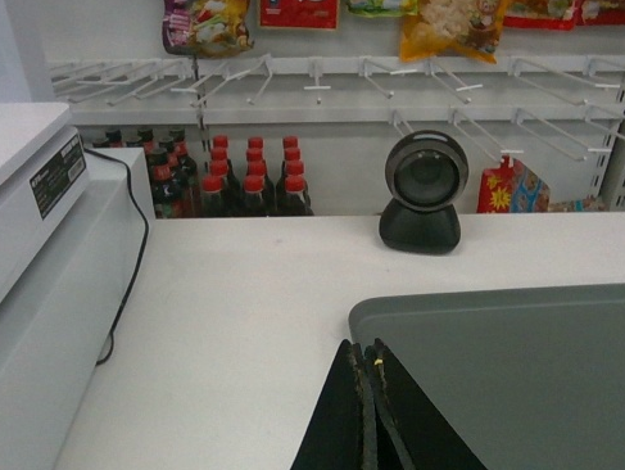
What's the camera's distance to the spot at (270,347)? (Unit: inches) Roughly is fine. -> 18 inches
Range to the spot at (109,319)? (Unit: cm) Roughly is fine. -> 47 centimetres
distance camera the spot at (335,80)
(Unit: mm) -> 1026 millimetres
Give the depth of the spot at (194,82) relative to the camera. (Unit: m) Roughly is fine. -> 1.01 metres
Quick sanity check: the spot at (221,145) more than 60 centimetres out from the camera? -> yes
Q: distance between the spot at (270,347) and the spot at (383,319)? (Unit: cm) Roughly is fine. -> 11 centimetres
